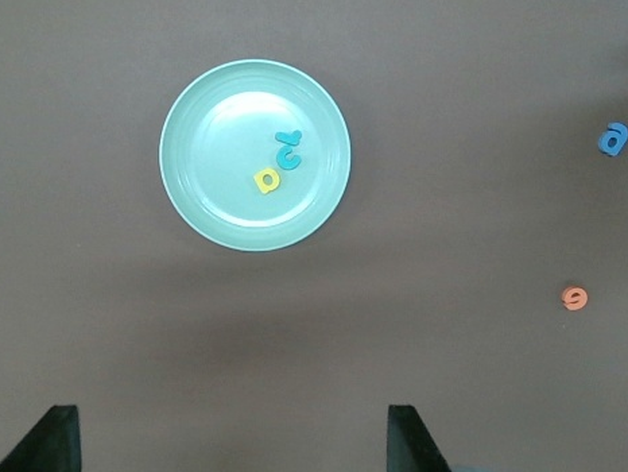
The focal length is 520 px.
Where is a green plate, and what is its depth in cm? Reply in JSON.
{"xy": [198, 192], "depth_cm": 56.1}
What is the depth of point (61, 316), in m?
0.590
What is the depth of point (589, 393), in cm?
60.8
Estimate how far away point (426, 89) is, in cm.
55.5
